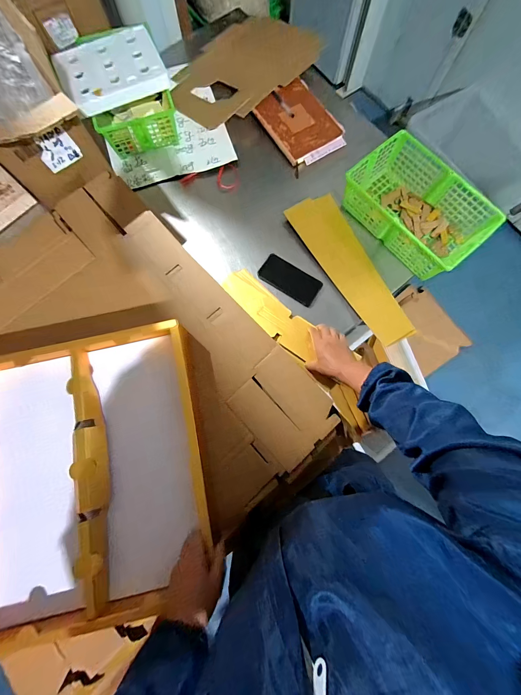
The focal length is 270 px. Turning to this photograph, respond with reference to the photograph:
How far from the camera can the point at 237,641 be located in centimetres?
22.4

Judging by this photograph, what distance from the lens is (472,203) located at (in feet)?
2.176

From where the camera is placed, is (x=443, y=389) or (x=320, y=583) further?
(x=443, y=389)

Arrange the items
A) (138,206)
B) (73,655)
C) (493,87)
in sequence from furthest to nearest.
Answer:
(493,87)
(138,206)
(73,655)

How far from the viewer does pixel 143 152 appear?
30.53 inches

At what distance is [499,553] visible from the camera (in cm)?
18.5

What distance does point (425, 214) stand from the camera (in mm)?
724

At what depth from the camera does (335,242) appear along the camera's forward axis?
28.67 inches

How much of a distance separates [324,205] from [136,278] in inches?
20.78

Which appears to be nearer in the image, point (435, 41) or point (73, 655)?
point (73, 655)

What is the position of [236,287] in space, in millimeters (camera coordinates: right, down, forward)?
(-60, -149, 680)

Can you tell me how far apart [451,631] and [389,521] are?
0.070 m

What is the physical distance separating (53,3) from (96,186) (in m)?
0.578

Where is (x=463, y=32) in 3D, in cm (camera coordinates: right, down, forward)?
(89.5, -138.6, 120.1)

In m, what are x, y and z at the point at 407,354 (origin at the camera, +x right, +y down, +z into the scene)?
(0.581, 0.026, 1.079)

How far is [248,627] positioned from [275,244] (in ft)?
2.420

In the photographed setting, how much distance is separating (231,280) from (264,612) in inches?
23.95

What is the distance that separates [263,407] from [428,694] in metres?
0.422

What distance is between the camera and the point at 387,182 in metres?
0.748

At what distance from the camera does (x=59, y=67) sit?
0.674 metres

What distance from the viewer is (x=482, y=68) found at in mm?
1238

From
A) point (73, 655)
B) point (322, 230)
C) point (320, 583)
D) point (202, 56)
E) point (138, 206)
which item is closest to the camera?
point (320, 583)

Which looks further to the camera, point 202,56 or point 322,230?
point 202,56
